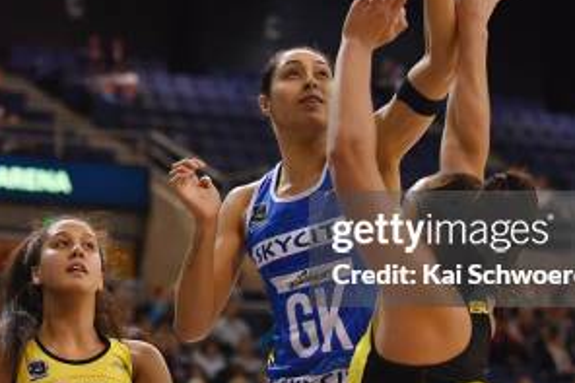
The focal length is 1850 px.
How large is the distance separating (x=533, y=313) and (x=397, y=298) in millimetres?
15374

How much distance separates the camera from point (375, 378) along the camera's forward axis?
4296mm

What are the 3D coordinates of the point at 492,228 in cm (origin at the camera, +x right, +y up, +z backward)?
(52, -9, -475)

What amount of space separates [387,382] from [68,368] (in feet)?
4.69

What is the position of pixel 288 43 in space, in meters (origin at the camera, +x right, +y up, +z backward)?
(0.02, 2.22, -27.84)

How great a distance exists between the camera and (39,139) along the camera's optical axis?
21601 millimetres

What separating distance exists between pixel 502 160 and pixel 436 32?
2010 cm

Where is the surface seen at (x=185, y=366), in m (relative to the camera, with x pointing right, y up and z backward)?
(-0.90, -1.54, -16.30)

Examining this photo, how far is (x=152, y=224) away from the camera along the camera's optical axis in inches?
849

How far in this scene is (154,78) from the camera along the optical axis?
2528 cm

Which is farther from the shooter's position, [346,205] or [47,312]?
[47,312]

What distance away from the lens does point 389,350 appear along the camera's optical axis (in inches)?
167

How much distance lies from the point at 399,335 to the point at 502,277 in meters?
0.69

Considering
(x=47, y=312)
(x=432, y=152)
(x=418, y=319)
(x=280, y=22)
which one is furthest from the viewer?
(x=280, y=22)

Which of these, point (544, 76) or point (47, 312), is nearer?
point (47, 312)

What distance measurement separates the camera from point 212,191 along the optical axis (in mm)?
5473

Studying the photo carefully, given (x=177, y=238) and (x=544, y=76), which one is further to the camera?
(x=544, y=76)

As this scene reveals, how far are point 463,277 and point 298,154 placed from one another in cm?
128

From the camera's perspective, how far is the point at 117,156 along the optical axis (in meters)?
22.4

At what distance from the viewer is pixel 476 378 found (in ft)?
14.4

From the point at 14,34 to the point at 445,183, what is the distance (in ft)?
78.1

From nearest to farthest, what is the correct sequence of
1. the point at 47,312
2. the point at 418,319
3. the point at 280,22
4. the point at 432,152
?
the point at 418,319 < the point at 47,312 < the point at 432,152 < the point at 280,22

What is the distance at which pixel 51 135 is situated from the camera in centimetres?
2230
